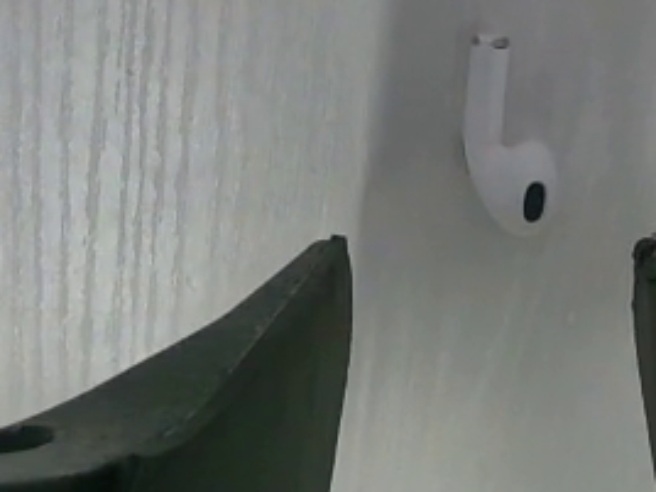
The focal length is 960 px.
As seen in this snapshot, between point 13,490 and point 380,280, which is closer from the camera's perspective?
point 13,490

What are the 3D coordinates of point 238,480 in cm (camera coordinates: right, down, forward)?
(-0.7, 2.0, 8.8)

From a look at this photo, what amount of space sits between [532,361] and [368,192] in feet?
0.142

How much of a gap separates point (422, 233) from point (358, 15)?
39mm

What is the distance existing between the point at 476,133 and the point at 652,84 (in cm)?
3.1

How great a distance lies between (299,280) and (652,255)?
0.053 meters

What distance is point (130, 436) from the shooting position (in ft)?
0.264

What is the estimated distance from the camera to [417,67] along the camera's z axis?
15.6cm

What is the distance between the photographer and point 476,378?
175 millimetres

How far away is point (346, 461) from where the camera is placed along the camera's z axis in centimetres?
18.3

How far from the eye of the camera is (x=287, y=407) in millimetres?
107

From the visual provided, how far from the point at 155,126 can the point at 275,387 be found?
7.6cm

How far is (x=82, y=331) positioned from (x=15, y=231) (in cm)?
2.1

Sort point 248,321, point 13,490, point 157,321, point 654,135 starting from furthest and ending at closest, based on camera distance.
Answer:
point 157,321, point 654,135, point 248,321, point 13,490

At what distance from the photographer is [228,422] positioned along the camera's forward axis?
87 mm

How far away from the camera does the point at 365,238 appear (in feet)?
0.551

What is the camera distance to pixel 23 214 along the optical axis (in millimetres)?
172

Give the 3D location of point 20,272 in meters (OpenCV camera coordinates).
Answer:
(-0.051, 0.004, 0.176)

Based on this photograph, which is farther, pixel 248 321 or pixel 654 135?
pixel 654 135

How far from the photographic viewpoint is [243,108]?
16.2cm

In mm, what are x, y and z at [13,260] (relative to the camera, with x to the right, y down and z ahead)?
(-52, 2, 175)

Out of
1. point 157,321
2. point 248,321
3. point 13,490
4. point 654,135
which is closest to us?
point 13,490
